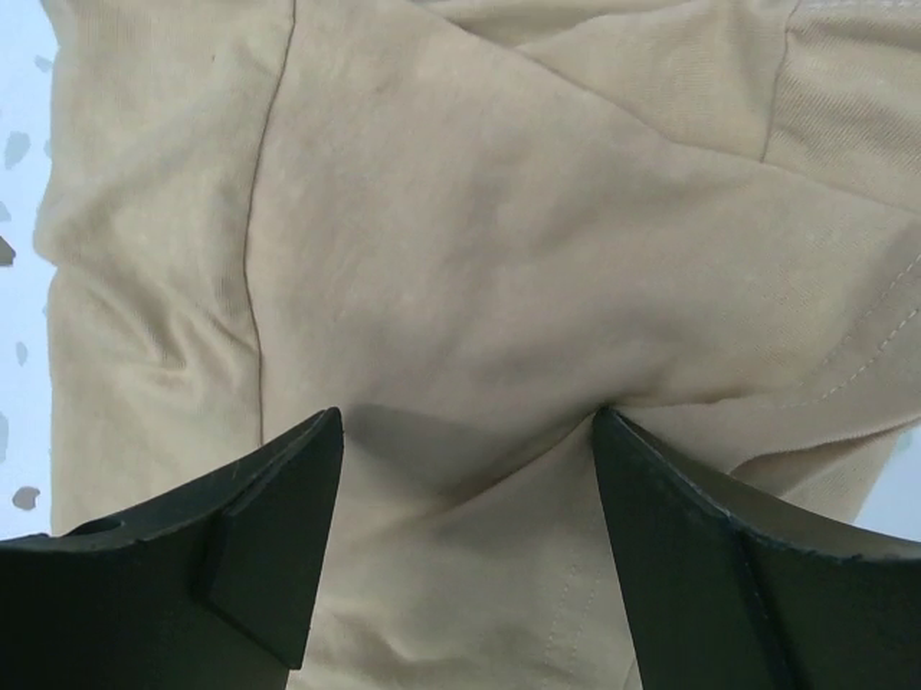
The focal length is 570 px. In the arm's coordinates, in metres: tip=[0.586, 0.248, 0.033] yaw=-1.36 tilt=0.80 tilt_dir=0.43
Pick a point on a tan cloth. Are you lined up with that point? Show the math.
Tan cloth: pixel (468, 223)
Going straight down, the gripper lands at: (467, 420)
Offset right in the picture ≈ 0.001 m
Offset up in the picture ≈ 0.052 m
Picture right, in the arm's axes = (cos(yaw), sin(yaw)) = (cos(-1.36), sin(-1.36)) = (0.209, -0.978)
Picture up, in the arm's axes = (-sin(yaw), cos(yaw)) = (0.978, 0.209)
Move = offset right · picture right + offset up · picture up = 0.001 · (0.209, -0.978) + 0.052 · (0.978, 0.209) = (0.051, 0.010) m
New position = tip + move = (0.586, 0.248) + (0.051, 0.010) = (0.637, 0.258) m
Distance to move = √(0.051² + 0.010²) = 0.052 m
Lined up (within 0.02 m)? 0.052 ≥ 0.02, so no
